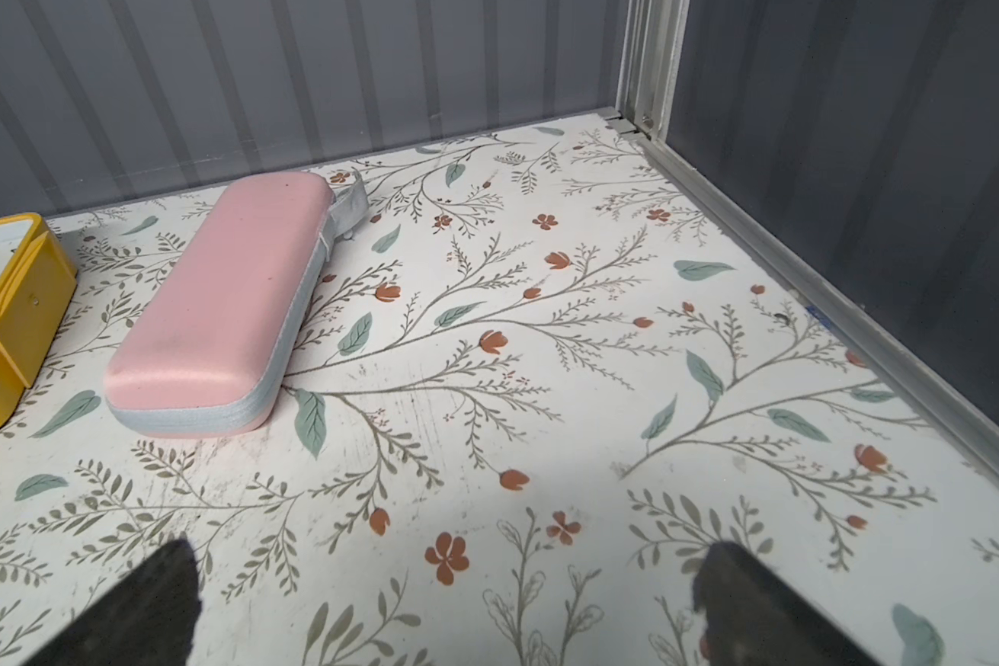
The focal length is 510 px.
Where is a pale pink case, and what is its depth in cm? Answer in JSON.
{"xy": [196, 370], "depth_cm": 22.3}
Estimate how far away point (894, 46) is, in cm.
27.0
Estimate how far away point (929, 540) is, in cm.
19.1
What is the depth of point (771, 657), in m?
0.075
